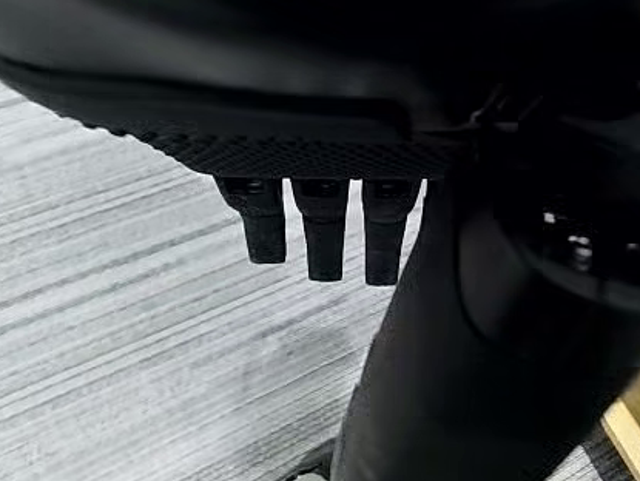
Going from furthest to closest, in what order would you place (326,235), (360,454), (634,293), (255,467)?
1. (255,467)
2. (326,235)
3. (360,454)
4. (634,293)

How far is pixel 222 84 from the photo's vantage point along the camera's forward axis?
57 mm

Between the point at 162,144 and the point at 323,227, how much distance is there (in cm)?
7.9

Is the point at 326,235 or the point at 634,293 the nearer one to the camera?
the point at 634,293

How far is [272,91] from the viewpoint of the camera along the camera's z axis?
5.7cm

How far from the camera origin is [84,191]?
0.548m

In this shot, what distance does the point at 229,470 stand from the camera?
0.455 metres

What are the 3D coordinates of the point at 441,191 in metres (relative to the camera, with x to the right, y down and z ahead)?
(0.017, -0.007, 0.064)

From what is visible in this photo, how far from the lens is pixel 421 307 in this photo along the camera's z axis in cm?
6.3

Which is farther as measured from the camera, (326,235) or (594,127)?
(326,235)

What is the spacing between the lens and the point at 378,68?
53 millimetres

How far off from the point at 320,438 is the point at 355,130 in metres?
0.460

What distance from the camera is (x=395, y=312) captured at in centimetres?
6.9

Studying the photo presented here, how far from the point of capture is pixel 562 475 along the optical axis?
469 mm

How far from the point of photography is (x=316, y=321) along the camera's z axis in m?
0.512

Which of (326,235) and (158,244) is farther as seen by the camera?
(158,244)

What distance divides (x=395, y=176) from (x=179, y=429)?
0.460m

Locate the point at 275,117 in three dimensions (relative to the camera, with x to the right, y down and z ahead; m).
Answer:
(-0.005, -0.015, 0.060)

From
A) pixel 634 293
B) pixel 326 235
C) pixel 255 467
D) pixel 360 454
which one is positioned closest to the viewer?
pixel 634 293

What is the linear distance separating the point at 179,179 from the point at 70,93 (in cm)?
51.9

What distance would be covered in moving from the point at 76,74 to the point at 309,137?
0.091ft

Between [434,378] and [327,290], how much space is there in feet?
1.529

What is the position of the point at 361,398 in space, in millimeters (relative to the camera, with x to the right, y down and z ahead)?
(7, 27, 78)
